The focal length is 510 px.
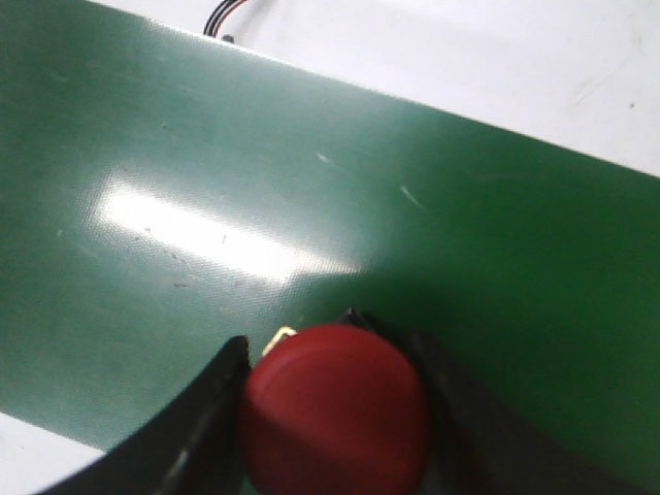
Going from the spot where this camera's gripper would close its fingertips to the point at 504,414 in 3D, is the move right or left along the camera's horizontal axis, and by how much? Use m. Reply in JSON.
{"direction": "right", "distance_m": 0.025}

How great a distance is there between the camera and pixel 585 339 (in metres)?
0.171

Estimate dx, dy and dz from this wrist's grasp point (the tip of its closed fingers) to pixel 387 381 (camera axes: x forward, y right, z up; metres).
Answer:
(-0.025, 0.008, 0.006)

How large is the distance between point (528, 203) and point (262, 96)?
0.101 meters

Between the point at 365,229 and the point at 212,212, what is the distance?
0.177 ft

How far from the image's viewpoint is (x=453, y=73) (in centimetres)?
25.9

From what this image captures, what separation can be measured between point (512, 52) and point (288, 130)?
0.143 m

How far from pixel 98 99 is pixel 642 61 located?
0.254 m

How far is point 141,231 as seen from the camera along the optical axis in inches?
7.04

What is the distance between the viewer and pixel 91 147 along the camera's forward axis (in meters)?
0.183

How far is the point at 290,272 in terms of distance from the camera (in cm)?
17.6

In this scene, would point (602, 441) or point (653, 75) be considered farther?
point (653, 75)

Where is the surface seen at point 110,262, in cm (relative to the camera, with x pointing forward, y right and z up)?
(17.8, -7.5, -0.9)

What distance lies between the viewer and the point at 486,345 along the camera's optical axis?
0.172m

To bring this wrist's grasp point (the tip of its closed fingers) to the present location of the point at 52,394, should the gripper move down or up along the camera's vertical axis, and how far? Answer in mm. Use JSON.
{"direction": "down", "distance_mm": 22}

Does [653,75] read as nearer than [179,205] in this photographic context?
No

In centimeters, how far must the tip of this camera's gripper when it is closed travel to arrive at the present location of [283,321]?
6.1

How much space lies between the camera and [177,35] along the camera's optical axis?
0.187 metres

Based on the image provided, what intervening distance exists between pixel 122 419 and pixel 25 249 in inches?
2.68

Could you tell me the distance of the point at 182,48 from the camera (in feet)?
0.610

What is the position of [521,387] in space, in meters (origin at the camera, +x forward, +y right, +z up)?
(0.170, 0.065, -0.050)

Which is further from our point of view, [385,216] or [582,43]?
[582,43]

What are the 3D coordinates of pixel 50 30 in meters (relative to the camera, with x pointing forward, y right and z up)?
(0.188, -0.102, 0.075)

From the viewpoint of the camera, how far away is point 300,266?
17.7cm

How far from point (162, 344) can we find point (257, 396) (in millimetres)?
94
